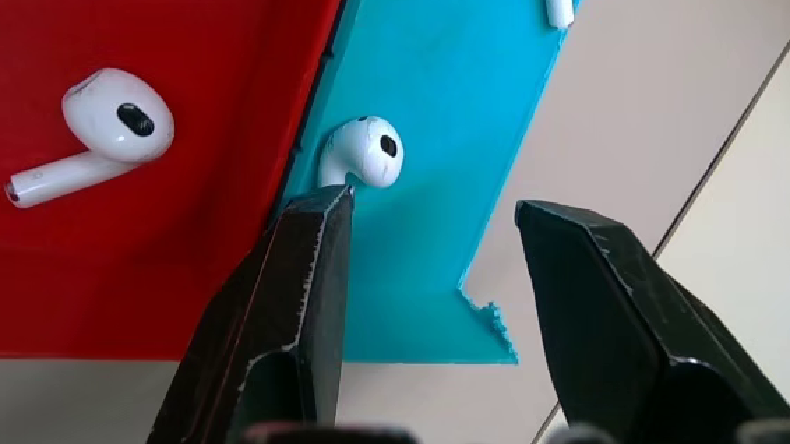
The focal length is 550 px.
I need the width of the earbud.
1.7 cm
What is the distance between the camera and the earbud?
11.1 cm
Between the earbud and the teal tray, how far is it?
3.9 cm
